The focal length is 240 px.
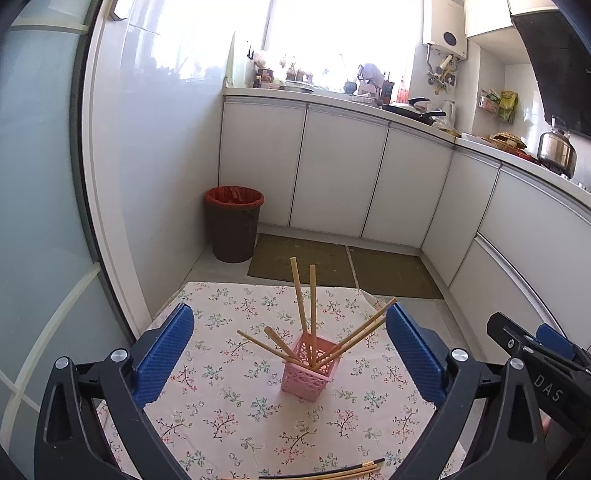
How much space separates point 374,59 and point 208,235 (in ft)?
5.485

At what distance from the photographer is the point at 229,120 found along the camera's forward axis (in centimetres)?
101.2

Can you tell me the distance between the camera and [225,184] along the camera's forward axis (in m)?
1.181

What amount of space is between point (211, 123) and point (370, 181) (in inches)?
31.90

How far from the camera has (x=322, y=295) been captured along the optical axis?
1.887ft

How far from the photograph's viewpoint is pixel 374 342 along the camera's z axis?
482mm

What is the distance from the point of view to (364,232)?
129.1cm

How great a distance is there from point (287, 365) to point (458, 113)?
187.3 cm

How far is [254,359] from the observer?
40.8 centimetres

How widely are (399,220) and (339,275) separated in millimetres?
481

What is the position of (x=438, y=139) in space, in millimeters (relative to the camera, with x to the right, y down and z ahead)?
(747, -521, 991)

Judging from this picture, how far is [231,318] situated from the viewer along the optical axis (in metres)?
0.484

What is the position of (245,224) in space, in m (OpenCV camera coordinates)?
(-0.213, -0.068, 1.001)

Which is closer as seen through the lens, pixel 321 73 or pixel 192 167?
pixel 192 167

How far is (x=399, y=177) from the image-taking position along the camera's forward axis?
43.82 inches

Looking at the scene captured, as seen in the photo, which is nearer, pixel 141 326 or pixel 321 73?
pixel 141 326

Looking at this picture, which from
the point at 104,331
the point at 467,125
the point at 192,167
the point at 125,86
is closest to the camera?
the point at 104,331

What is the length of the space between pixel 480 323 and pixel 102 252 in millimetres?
1183

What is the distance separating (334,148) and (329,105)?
8.30 inches

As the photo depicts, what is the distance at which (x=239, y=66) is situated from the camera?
981 millimetres

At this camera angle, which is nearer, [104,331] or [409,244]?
[104,331]

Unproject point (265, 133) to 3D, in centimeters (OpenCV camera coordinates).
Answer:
(-14.2, -50.7, 104.4)

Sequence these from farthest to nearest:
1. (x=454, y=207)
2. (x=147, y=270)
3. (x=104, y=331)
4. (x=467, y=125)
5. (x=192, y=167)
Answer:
(x=467, y=125), (x=454, y=207), (x=192, y=167), (x=147, y=270), (x=104, y=331)
